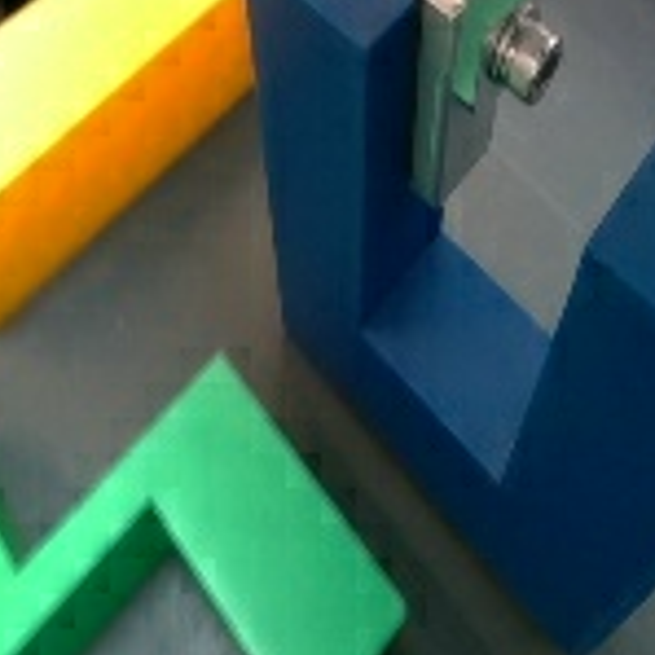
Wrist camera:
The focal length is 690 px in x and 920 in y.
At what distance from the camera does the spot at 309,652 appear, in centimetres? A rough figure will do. 14 cm
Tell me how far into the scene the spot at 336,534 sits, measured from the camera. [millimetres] 151 mm
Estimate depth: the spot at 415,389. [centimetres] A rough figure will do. 17 cm
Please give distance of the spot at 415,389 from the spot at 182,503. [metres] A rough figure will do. 0.06 m
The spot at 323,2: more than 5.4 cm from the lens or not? yep
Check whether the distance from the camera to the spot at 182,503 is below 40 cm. yep
